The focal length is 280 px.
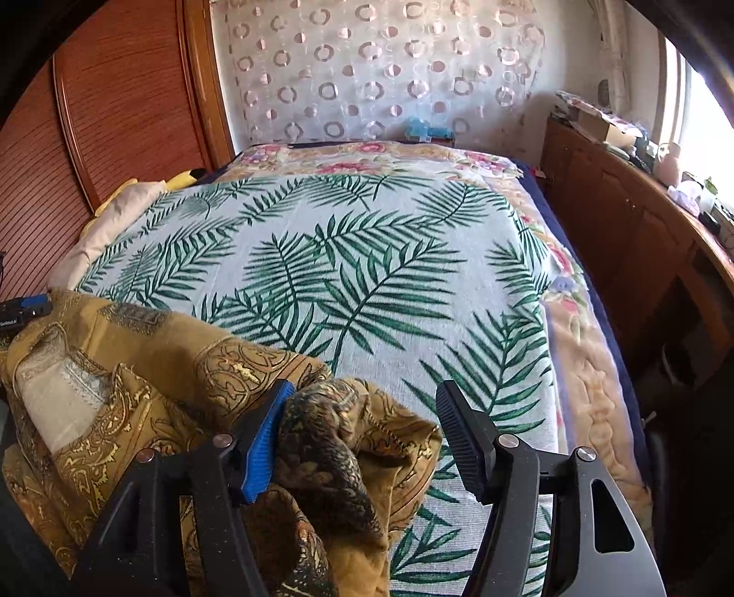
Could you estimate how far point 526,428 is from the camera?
0.428ft

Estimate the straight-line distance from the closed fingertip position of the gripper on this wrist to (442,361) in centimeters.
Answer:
5.4

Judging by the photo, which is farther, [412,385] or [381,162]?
[381,162]

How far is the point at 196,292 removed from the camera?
0.213 metres

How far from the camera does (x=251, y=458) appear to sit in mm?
69

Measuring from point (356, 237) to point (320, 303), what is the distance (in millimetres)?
79

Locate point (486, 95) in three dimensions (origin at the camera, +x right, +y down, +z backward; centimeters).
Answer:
(77.7, -140.7, -130.5)

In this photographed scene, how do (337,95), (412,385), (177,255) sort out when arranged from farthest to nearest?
(337,95) → (177,255) → (412,385)

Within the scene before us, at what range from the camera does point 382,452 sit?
0.345ft

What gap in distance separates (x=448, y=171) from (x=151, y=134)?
4.042ft

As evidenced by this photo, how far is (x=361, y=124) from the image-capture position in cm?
166.0

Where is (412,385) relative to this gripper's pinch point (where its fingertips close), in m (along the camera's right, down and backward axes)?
(0.024, 0.002, -0.022)

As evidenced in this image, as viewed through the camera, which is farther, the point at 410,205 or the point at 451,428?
the point at 410,205

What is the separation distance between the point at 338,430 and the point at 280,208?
0.265 metres

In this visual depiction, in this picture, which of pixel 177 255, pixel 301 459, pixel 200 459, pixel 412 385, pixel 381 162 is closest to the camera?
pixel 200 459

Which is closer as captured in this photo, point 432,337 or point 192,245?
point 432,337

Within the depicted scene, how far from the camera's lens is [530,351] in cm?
16.0

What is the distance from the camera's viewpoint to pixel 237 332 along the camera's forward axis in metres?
0.184

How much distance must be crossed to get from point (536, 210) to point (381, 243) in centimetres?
83.8

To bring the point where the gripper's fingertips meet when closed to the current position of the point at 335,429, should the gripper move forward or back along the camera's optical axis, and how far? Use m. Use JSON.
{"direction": "back", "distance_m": 0.040}

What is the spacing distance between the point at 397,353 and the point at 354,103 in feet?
6.574

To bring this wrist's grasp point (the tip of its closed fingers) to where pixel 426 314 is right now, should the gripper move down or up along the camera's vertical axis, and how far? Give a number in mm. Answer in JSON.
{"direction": "up", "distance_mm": 37}

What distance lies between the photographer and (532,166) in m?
1.568

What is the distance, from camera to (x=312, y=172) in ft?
3.338

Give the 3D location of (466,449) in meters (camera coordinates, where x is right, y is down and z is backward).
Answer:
(0.031, 0.041, -0.077)

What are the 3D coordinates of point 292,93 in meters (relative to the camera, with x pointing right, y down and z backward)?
(-0.517, -1.553, -1.513)

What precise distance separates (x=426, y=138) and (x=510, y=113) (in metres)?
0.632
